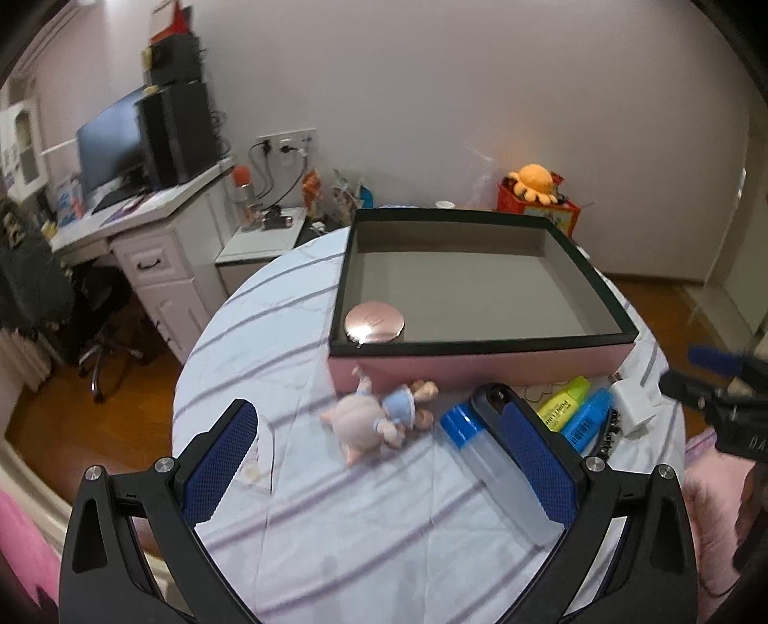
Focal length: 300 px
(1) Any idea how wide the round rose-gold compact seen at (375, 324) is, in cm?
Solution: 4.5 centimeters
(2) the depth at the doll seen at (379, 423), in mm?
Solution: 183 millimeters
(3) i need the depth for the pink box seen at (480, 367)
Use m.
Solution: 0.211 meters
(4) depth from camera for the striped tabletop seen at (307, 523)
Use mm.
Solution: 154 millimeters
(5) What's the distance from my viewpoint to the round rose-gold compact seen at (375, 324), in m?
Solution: 0.218 meters
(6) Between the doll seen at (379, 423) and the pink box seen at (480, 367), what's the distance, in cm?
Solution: 8.7 centimeters
